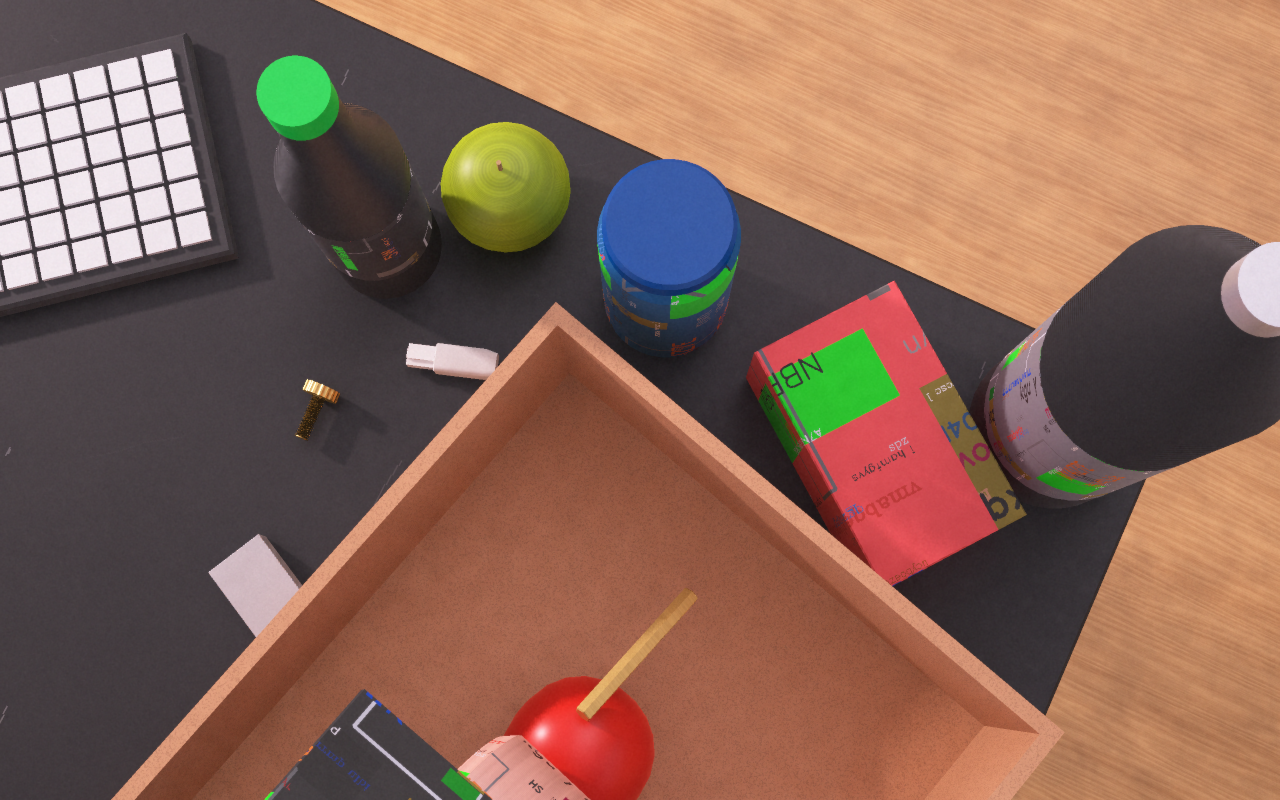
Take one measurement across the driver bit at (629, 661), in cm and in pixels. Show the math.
Real size ~ 8.3 cm
Edge pixels: (580, 716), (692, 592)
Apparent size = sqrt((692 - 580)**2 + (716 - 592)**2) = 167 px
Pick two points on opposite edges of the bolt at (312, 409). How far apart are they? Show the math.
Real size ~ 3.1 cm
Edge pixels: (299, 436), (324, 385)
Apparent size = sqrt((324 - 299)**2 + (436 - 385)**2) = 57 px
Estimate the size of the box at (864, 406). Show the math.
Real size ~ 13.2 cm
Edge pixels: (817, 320), (946, 557)
Apparent size = sqrt((946 - 817)**2 + (557 - 320)**2) = 270 px
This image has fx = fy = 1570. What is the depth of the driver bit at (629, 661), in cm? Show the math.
Depth = focal length * real size / apparent size = 1570 * 8.3 / 167 = 78.0 cm
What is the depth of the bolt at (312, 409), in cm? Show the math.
Depth = focal length * real size / apparent size = 1570 * 3.1 / 57 = 85.4 cm
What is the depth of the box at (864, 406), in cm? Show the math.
Depth = focal length * real size / apparent size = 1570 * 13.2 / 270 = 76.8 cm
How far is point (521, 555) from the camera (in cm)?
82.8
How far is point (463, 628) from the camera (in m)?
0.822
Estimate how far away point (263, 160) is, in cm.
86.9
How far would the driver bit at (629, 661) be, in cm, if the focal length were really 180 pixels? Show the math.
Depth = focal length * real size / apparent size = 180 * 8.3 / 167 = 8.9 cm
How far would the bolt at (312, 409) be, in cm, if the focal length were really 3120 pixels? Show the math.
Depth = focal length * real size / apparent size = 3120 * 3.1 / 57 = 169.7 cm
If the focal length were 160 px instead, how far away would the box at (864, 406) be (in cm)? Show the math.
Depth = focal length * real size / apparent size = 160 * 13.2 / 270 = 7.8 cm
